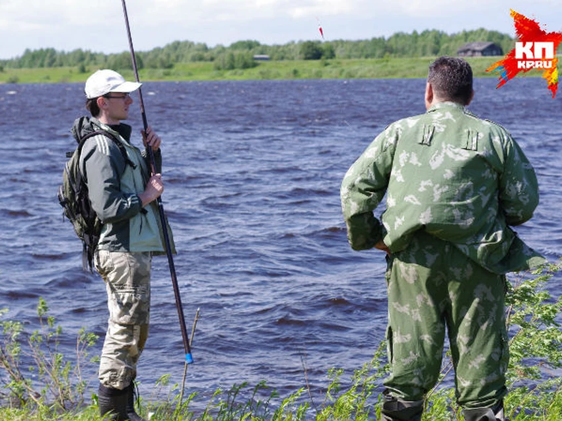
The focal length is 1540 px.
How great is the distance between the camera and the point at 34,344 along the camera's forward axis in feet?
53.2

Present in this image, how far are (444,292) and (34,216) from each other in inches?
1036

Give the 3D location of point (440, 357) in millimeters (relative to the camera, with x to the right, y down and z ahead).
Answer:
(825, 765, 7994)

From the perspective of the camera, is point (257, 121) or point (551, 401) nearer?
point (551, 401)

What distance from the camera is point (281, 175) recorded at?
42.5 m

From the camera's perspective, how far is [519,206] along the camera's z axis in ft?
25.6

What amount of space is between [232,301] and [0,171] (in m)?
26.1

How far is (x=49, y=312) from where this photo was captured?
2024 centimetres

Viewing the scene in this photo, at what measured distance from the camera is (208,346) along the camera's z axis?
1752 cm

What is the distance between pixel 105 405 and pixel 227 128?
6124cm

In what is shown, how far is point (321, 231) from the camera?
29.3m

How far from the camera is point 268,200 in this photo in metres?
36.0

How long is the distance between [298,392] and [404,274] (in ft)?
10.9

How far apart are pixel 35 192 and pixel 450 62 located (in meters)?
32.0

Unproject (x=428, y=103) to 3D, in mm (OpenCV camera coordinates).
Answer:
(774, -558, 8068)

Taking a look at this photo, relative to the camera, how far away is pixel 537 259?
7.79 m

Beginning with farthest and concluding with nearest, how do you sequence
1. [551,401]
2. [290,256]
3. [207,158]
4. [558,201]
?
[207,158], [558,201], [290,256], [551,401]

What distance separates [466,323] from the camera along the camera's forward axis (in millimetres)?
7770

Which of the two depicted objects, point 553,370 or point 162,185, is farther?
point 553,370

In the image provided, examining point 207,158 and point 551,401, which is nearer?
point 551,401

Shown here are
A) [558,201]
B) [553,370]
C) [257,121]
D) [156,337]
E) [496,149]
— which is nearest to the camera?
[496,149]

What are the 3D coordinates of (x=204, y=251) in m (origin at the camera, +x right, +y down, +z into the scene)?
(-1.32, 0.71, 26.58)

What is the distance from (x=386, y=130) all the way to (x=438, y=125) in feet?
0.90
